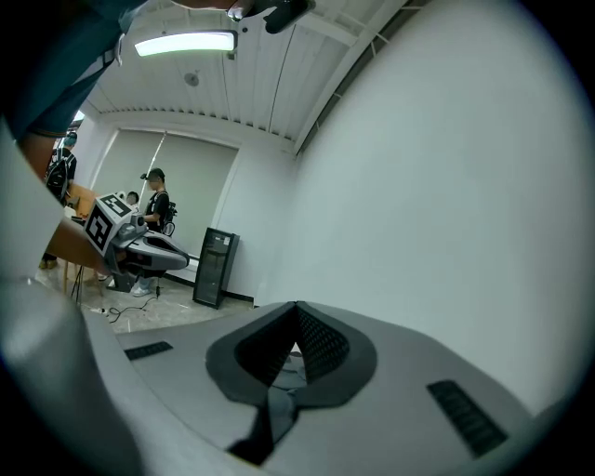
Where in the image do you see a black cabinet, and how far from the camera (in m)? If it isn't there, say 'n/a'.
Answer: (216,265), 1.61m
